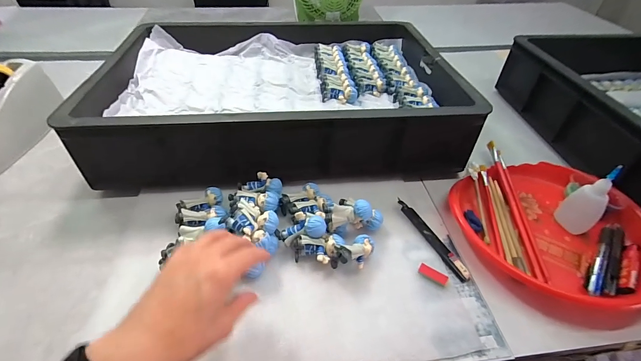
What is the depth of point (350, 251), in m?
0.371
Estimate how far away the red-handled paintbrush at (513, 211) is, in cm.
46.9
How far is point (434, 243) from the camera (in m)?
0.421
